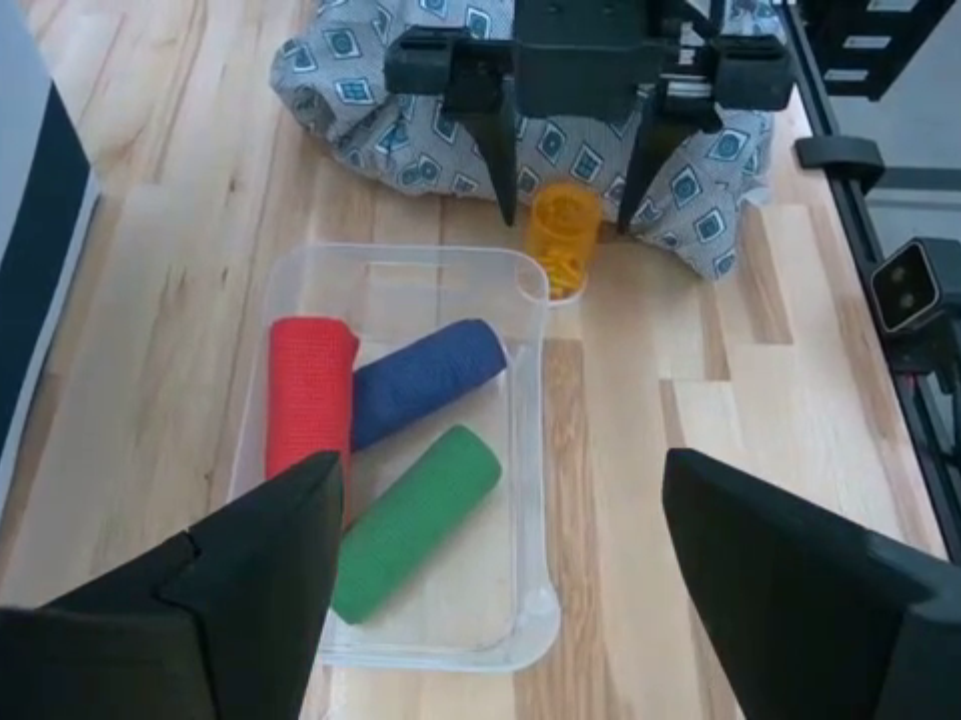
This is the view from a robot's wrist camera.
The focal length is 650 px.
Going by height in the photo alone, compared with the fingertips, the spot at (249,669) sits lower.
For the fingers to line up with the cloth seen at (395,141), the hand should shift 5 cm to the left.
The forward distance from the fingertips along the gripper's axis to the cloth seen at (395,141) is 32 cm.
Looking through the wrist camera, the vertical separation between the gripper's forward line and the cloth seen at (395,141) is 5 cm up.
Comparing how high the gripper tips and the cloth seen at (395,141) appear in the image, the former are lower.
